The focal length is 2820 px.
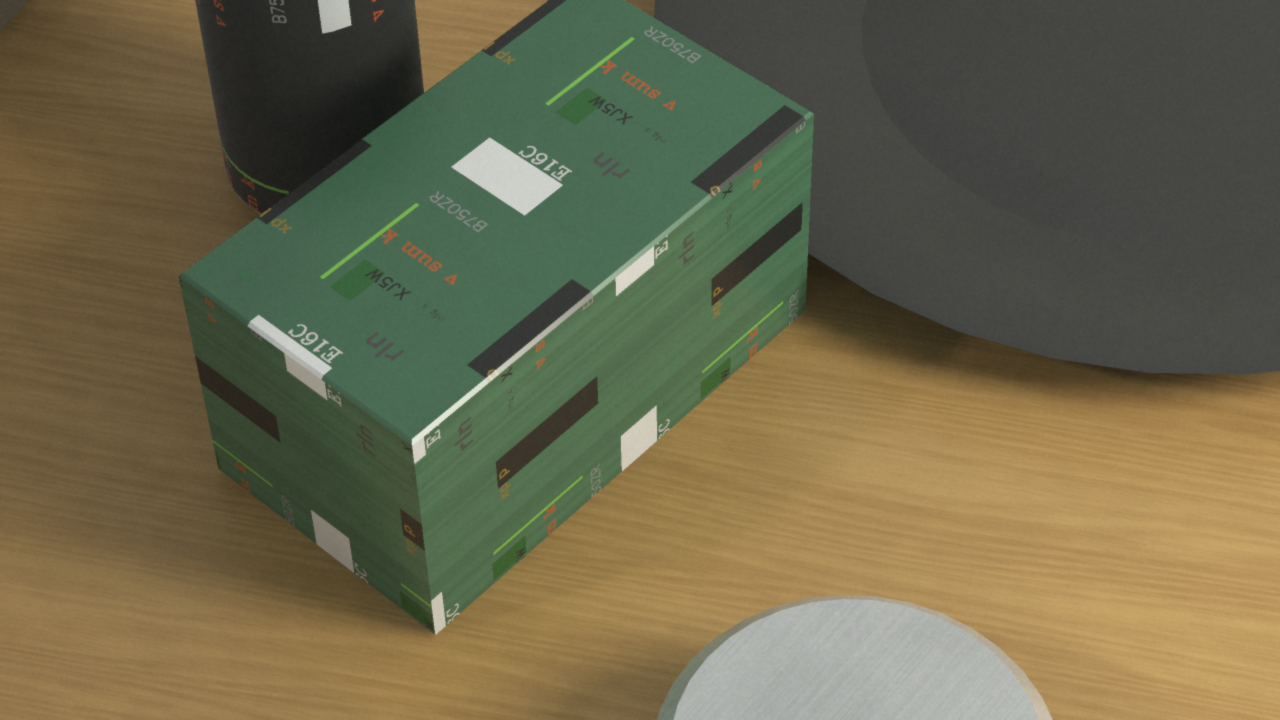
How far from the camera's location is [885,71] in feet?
2.462

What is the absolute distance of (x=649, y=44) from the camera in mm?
663

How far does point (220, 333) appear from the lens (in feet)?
2.038

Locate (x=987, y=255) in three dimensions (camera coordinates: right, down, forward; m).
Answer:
(0.086, -0.026, 0.698)

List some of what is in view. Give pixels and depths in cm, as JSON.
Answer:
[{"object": "box", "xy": [503, 297], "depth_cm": 61.2}]

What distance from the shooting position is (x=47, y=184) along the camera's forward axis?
73.4cm

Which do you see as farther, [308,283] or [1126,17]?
[1126,17]

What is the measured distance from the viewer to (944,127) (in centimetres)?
73.7

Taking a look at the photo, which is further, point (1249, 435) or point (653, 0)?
point (653, 0)

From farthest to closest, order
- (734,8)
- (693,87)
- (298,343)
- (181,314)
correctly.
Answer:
1. (734,8)
2. (181,314)
3. (693,87)
4. (298,343)

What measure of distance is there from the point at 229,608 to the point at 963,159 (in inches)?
8.84

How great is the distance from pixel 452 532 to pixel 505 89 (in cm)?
10.7

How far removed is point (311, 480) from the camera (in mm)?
635

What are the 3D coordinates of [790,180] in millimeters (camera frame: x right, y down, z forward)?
(35, -42, 657)

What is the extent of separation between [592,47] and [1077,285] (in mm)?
133

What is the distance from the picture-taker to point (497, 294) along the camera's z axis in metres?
0.612

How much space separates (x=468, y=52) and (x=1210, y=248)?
205 millimetres

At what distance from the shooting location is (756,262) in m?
0.665
